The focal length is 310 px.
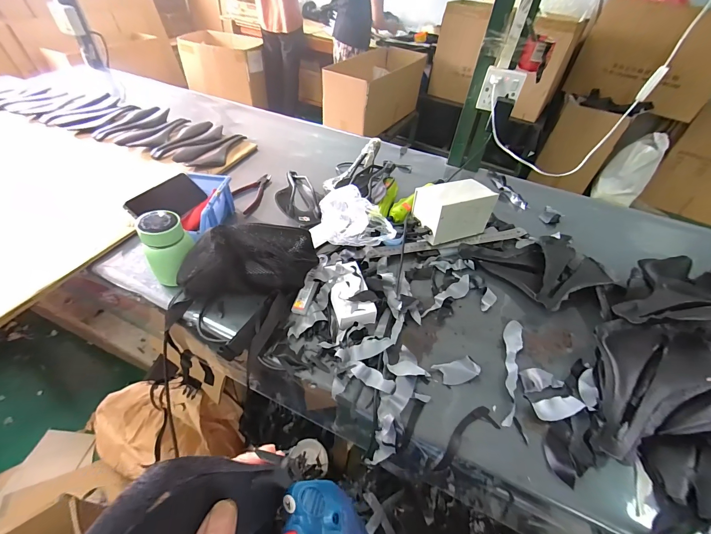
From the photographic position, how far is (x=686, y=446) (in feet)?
1.32

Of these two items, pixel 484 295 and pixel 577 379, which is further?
pixel 484 295

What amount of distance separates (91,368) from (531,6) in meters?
1.91

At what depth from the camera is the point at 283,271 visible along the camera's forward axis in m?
0.53

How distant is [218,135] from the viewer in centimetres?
95.4

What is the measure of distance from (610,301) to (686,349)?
131 millimetres

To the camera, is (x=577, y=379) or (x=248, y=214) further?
(x=248, y=214)

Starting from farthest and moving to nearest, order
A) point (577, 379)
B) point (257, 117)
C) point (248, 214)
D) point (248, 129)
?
point (257, 117)
point (248, 129)
point (248, 214)
point (577, 379)

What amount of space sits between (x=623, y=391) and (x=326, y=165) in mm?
821

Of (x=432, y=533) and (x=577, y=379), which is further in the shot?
(x=432, y=533)

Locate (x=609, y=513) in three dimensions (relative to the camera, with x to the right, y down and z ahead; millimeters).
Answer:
(313, 303, 384)

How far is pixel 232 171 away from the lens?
84.3 centimetres

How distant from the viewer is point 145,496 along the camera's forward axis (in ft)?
0.46

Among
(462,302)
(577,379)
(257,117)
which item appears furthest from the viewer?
(257,117)

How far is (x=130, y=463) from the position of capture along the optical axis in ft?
3.20

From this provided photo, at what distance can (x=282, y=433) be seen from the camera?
0.96 metres

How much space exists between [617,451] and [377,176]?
2.226 feet

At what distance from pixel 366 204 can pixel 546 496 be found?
0.55 meters

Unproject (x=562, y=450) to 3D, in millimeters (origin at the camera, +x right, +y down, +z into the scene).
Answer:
(276, 245, 417)

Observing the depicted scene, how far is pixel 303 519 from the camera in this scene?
19.0 centimetres

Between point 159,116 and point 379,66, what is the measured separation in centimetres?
198.2

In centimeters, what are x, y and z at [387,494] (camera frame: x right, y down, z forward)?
(5.2, 37.0, 50.8)

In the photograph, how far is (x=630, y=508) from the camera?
1.254 ft
